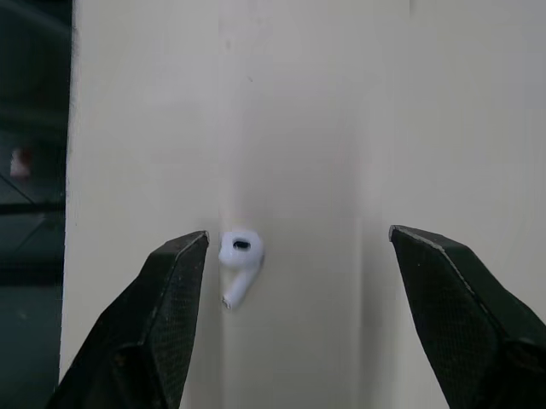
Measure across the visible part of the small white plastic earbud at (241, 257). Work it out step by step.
Actual span ≈ 2.7 cm
Edges: (241, 231), (241, 300)
Span in the image = 300 − 231 = 69 px
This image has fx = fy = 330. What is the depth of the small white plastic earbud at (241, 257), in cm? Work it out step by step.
Distance from the camera = focal length × actual span ÷ span in the image = 330 × 2.7 ÷ 69 = 12.9 cm
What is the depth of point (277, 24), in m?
0.125
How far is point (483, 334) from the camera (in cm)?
6.1
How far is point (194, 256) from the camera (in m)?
0.093
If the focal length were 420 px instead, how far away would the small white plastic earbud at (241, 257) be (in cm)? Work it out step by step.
Distance from the camera = focal length × actual span ÷ span in the image = 420 × 2.7 ÷ 69 = 16.4 cm
